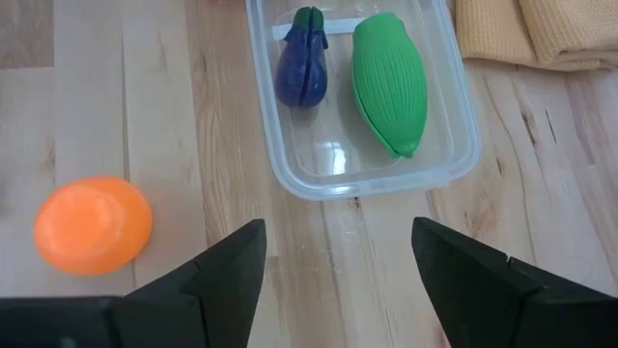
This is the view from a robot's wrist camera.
If the image were flipped so that up becomes down, which side of the ribbed green vegetable at (x=389, y=82) would the orange fruit at (x=93, y=221) be on, right or left?

Left

If the ribbed green vegetable at (x=389, y=82) got shoved toward the orange fruit at (x=93, y=221), would it move to the right from the camera's view?

No

If the items were listed from top to bottom as they appear in the image, would the orange fruit at (x=93, y=221) come before the ribbed green vegetable at (x=389, y=82)?

No

